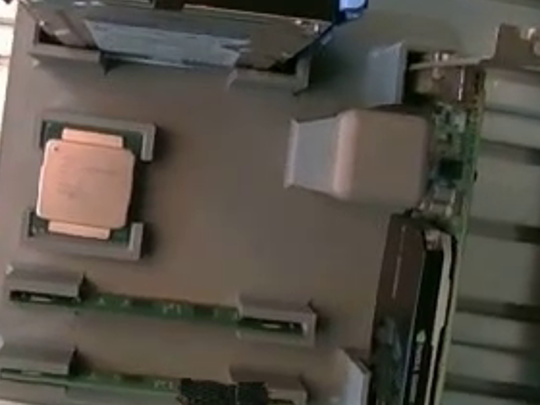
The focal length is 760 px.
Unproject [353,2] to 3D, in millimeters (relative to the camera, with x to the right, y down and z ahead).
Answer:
(24, -57, 217)

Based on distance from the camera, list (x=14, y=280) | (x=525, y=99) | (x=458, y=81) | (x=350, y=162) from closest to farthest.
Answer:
(x=350, y=162) → (x=458, y=81) → (x=14, y=280) → (x=525, y=99)

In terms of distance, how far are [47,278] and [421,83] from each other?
7.56 inches

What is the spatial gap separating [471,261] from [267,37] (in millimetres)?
199

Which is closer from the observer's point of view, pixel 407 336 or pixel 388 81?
pixel 407 336

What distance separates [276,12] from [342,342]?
205 millimetres

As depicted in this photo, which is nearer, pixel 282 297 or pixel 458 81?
pixel 458 81

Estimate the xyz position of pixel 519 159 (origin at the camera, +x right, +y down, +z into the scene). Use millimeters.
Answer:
(127, -23, 405)

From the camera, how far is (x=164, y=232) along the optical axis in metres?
0.370

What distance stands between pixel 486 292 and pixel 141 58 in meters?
0.212

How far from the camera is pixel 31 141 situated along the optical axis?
0.359m

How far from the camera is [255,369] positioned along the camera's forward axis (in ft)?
1.251

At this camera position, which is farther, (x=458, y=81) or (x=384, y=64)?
(x=384, y=64)

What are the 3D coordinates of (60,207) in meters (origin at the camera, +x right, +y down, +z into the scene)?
(-0.098, 0.002, 0.350)

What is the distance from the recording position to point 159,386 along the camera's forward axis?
36.2cm

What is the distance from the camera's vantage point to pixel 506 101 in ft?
1.318

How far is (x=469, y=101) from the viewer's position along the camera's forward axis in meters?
0.310

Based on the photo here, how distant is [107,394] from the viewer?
1.249 feet

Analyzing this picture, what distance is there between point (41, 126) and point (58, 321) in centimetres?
9.5

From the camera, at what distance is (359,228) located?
0.382 meters

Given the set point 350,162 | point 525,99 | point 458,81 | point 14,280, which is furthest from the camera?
point 525,99

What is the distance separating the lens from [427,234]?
320mm

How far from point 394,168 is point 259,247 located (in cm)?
14.5
